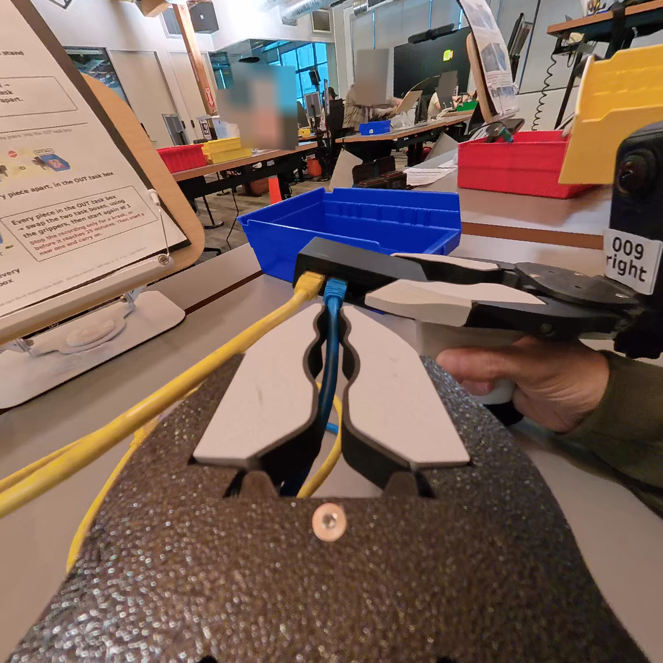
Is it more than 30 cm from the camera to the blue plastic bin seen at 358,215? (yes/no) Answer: Yes
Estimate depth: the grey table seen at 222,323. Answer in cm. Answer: 40.2 cm
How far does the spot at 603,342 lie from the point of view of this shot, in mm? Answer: 283 mm
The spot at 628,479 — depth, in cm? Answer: 18.7 cm
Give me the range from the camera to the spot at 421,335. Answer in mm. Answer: 168 mm
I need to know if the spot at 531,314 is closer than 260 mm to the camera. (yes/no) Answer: Yes
